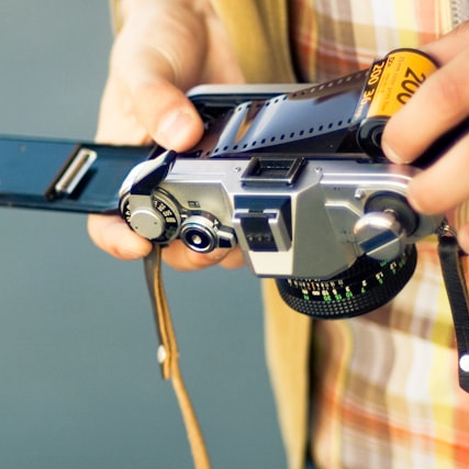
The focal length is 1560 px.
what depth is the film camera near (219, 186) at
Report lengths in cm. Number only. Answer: 67.5
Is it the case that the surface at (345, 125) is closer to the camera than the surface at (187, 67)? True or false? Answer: true
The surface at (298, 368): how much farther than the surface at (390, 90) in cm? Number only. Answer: 20.1
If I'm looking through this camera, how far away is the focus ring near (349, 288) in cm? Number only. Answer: 67.4
